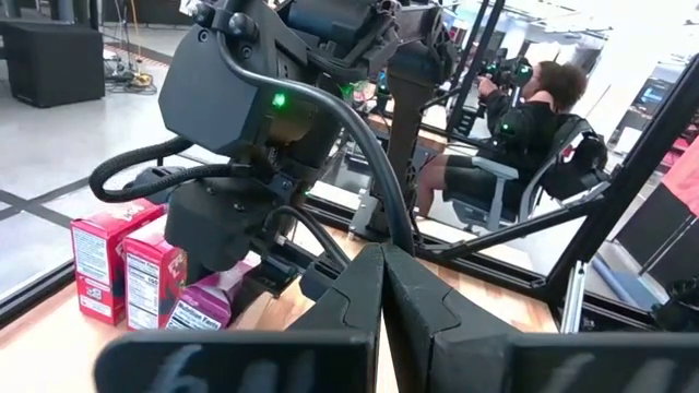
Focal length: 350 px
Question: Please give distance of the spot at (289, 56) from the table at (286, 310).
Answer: 1.3 feet.

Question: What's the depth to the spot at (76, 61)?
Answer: 9.3 feet.

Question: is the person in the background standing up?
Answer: no, they're sitting

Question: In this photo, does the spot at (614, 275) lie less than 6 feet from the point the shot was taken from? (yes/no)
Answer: No.

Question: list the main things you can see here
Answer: robot arm, boxes, wooden tabletop, seated person, chair

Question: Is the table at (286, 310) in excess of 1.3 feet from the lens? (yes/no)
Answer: Yes.

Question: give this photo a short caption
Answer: black robot arm over boxes in a workspace

